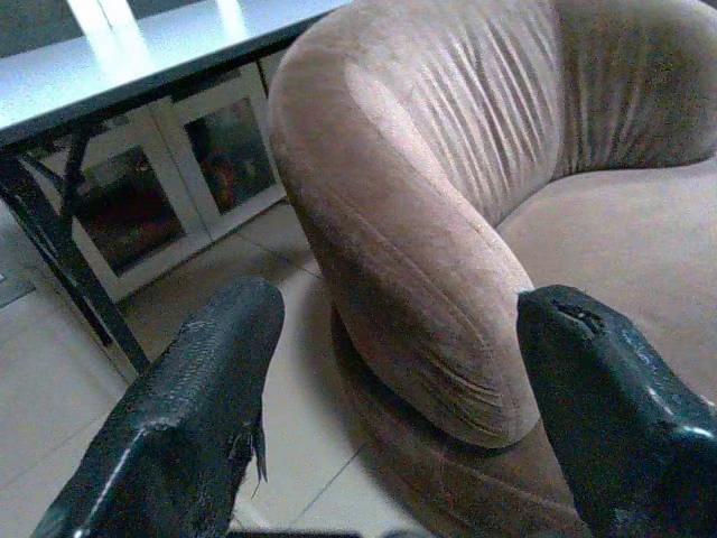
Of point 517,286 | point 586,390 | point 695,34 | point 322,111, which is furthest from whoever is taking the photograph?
point 695,34

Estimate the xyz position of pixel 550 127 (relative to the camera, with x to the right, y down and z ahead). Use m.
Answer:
(0.328, -0.252, 0.803)

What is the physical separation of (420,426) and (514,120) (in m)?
0.507

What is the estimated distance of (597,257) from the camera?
65.4 centimetres

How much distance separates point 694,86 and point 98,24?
1271mm

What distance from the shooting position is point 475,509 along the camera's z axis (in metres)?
0.539

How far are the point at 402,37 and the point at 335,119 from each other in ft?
0.812

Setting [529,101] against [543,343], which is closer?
[543,343]

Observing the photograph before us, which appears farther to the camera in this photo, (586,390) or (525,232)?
(525,232)

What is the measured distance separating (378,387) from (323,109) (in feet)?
1.179

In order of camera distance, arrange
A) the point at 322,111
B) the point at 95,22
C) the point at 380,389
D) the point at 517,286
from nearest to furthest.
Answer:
the point at 517,286 < the point at 322,111 < the point at 380,389 < the point at 95,22

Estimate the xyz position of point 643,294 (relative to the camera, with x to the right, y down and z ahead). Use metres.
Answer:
(0.353, 0.029, 0.577)

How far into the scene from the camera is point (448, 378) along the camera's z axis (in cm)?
41.2

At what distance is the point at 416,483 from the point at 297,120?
49.1 centimetres

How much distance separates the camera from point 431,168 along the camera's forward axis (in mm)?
446

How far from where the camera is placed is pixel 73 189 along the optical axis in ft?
2.451

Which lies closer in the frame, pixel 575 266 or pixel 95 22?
pixel 575 266

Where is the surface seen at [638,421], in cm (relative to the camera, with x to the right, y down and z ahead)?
(3.7, 2.0, 6.2)

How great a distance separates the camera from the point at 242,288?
93 mm

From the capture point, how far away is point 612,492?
68 millimetres

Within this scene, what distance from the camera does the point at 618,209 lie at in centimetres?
73.9

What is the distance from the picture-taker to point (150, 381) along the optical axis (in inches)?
2.53

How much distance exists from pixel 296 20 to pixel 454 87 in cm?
25.3
